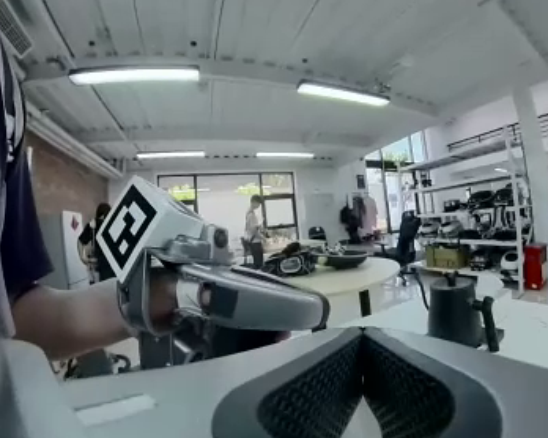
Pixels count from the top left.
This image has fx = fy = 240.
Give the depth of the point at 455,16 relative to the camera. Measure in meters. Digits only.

1.28

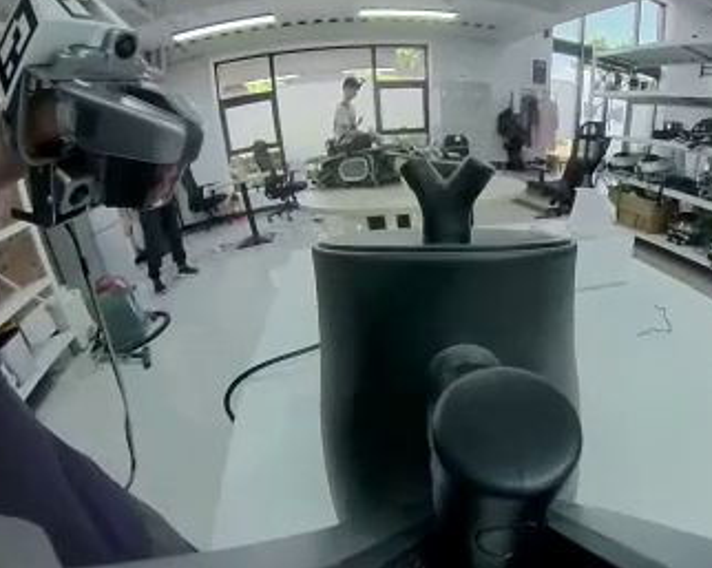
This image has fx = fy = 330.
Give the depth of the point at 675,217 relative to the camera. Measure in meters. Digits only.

2.07

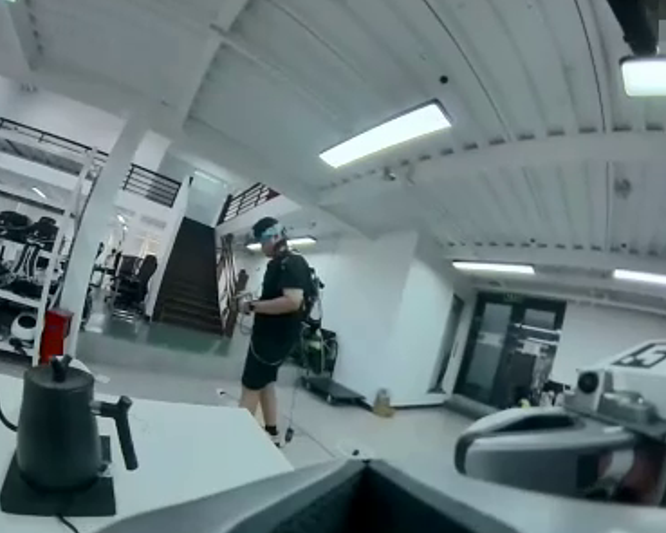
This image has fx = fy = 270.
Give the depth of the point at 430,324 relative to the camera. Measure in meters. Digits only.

4.37

